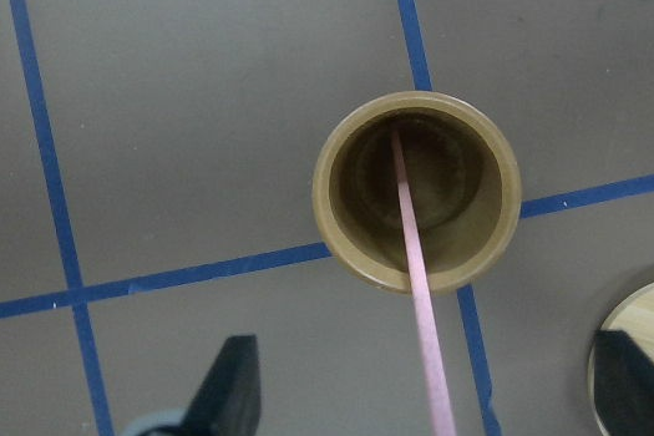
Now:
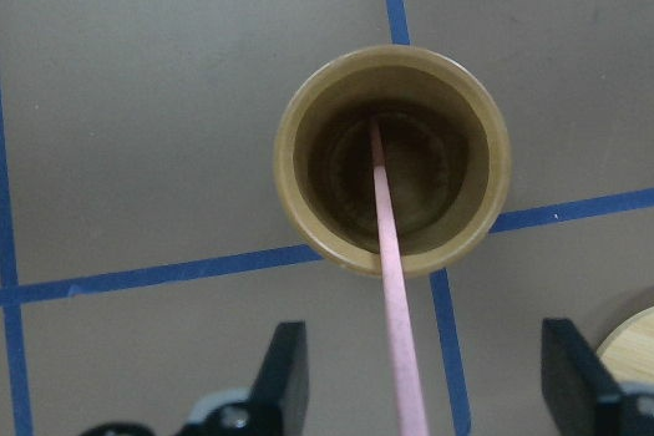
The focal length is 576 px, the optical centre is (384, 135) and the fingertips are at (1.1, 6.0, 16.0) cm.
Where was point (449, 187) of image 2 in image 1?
[465, 185]
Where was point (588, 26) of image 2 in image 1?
[593, 23]
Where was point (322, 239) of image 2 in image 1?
[358, 265]
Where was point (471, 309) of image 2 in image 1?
[490, 291]
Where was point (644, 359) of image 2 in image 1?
[646, 330]
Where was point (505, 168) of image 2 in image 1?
[516, 197]
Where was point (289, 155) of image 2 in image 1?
[325, 192]
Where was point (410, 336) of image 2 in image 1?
[439, 354]
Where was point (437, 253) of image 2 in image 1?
[461, 271]
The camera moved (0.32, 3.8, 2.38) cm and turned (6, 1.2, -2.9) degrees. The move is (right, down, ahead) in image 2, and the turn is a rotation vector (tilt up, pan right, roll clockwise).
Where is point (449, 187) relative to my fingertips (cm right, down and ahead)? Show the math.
Same point in image 1: (465, 185)
Lens distortion: small
Without the rotation = (465, 185) rotated by (-6, -1.2, 2.9) degrees = (450, 250)
Disparity in y = 250 - 187 = 63 px
Pixels from centre = 250 - 135 = 115 px
Depth = (focal length * move down - pixels from centre * move ahead) / disparity = (576 * 3.8 - 115 * 2.38) / 63 = (2188.8 - 273.7) / 63 = 1915.1 / 63 = 30.4 cm
Right of the camera = (x - centre x) * depth / focal length = (449 - 384) * 30.4 / 576 = 3.4 cm
Down from the camera = (y - centre y) * depth / focal length = (187 - 135) * 30.4 / 576 = 2.7 cm
From the fingertips = (right, down, depth) - fingertips = (3.4, 2.7, 30.4) - (1.1, 6.0, 16.0) = (2.3, -3.3, 14.4) cm
Between the fingers? no
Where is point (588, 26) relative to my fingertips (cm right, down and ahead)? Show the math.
Same point in image 1: (593, 23)
Lens distortion: small
Without the rotation = (593, 23) rotated by (-6, -1.2, 2.9) degrees = (580, 95)
Disparity in y = 95 - 26 = 69 px
Pixels from centre = 95 - 135 = -40 px
Depth = (focal length * move down - pixels from centre * move ahead) / disparity = (576 * 3.8 - (-40) * 2.38) / 69 = (2188.8 - (-95.2)) / 69 = 2284 / 69 = 33.1 cm
Right of the camera = (x - centre x) * depth / focal length = (588 - 384) * 33.1 / 576 = 11.7 cm
Down from the camera = (y - centre y) * depth / focal length = (26 - 135) * 33.1 / 576 = -6.3 cm
From the fingertips = (right, down, depth) - fingertips = (11.7, -6.3, 33.1) - (1.1, 6.0, 16.0) = (10.6, -12.3, 17.1) cm
Between the fingers? no
